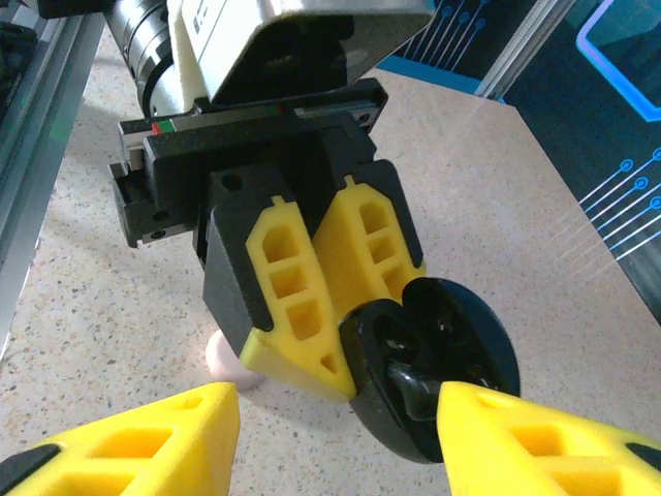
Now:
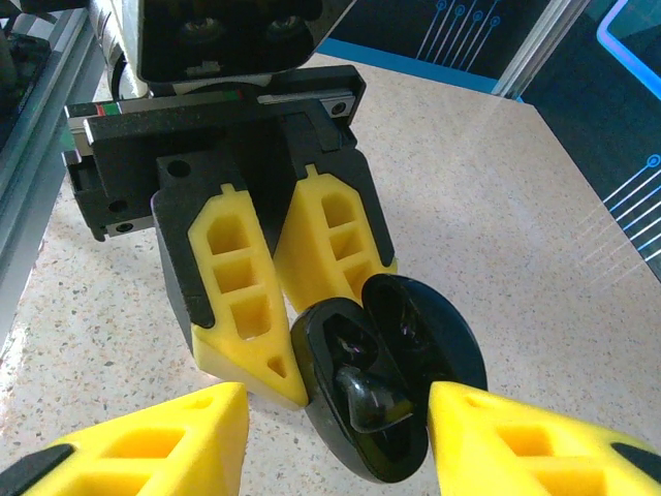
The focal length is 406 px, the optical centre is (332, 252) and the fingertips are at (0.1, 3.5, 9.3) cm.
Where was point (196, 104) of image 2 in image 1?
[243, 120]
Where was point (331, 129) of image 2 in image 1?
[365, 142]
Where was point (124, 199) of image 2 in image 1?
[167, 210]
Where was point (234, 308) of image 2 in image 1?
[289, 312]
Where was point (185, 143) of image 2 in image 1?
[228, 155]
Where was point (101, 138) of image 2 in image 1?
[162, 156]
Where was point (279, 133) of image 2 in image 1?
[318, 146]
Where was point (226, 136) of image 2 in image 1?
[268, 149]
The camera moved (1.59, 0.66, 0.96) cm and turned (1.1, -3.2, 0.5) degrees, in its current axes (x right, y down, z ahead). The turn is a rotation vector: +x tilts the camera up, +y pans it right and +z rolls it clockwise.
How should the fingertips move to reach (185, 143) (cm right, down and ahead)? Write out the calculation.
Match in image 1: (228, 155)
Lens distortion: small
Corrected for the turn = (228, 155) rotated by (-1.1, 3.2, -0.5) degrees = (251, 165)
Disparity in x = 251 - 185 = 66 px
Pixels from centre = 251 - 332 = -81 px
Depth = (focal length * move right - pixels from centre * move ahead) / disparity = (406 * 1.59 - (-81) * 0.96) / 66 = (645.54 - (-77.76)) / 66 = 723.3 / 66 = 11.0 cm
Right of the camera = (x - centre x) * depth / focal length = (185 - 332) * 11.0 / 406 = -4.0 cm
Down from the camera = (y - centre y) * depth / focal length = (143 - 252) * 11.0 / 406 = -3.0 cm
From the fingertips = (right, down, depth) - fingertips = (-4.0, -3.0, 11.0) - (0.1, 3.5, 9.3) = (-4.1, -6.5, 1.7) cm
Would the fingertips close on that exact spot? no
